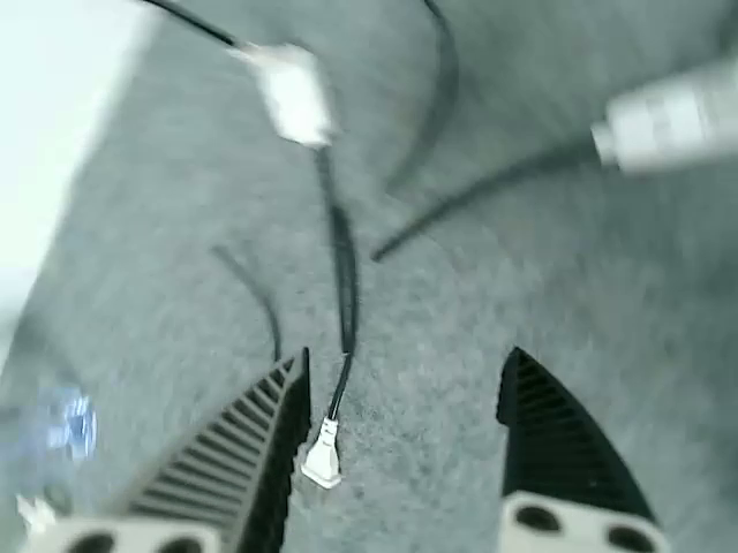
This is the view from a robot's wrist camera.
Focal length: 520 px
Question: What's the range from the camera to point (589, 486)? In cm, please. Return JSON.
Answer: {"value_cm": 8.3}

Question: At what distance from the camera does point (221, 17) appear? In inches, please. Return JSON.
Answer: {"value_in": 13.8}

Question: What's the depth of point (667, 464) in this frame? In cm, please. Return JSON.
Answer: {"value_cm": 24.6}

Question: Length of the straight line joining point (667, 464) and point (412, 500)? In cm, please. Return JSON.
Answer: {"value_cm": 13.3}

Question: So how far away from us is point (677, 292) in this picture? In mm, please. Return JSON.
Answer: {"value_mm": 242}

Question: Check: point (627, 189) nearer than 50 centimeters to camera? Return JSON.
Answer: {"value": true}

